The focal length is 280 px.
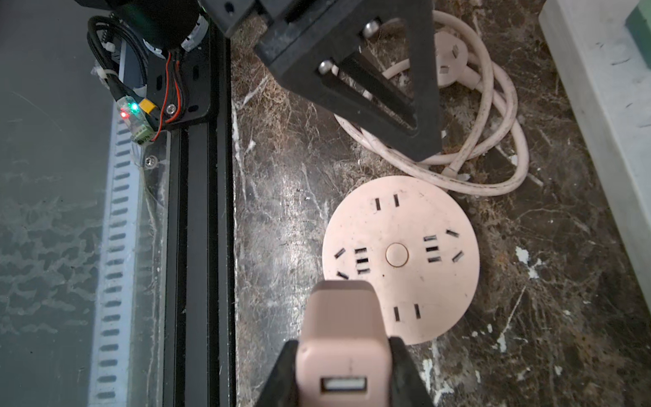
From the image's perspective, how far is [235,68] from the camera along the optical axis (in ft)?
0.920

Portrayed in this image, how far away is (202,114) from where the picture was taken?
26.5cm

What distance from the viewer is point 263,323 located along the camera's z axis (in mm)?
226

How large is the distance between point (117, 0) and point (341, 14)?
0.224m

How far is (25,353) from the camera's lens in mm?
273

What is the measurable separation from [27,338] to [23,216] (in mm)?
111

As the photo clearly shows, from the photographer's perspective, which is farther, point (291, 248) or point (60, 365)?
point (60, 365)

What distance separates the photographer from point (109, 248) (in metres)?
0.271

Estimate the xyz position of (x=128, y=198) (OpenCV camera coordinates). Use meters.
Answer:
(-0.183, -0.005, 0.276)

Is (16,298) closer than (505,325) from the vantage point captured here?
No

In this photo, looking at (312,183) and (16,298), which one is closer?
(312,183)

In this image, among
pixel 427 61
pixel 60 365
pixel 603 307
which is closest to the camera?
pixel 427 61

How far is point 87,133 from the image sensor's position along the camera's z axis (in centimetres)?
30.6

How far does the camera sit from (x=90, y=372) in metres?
0.253

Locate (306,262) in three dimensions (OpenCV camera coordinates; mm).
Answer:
(-14, 43, 226)

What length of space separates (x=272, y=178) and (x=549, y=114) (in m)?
0.221

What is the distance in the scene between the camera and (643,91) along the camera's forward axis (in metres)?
0.158

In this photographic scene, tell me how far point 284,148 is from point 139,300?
0.561 feet

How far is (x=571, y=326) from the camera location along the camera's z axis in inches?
6.81

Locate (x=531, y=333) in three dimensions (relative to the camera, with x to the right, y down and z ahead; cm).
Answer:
(13.5, 7.9, 17.8)

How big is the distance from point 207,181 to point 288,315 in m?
0.132

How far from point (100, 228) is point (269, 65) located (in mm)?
261

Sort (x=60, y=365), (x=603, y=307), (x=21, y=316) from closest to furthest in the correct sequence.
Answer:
(x=603, y=307), (x=60, y=365), (x=21, y=316)
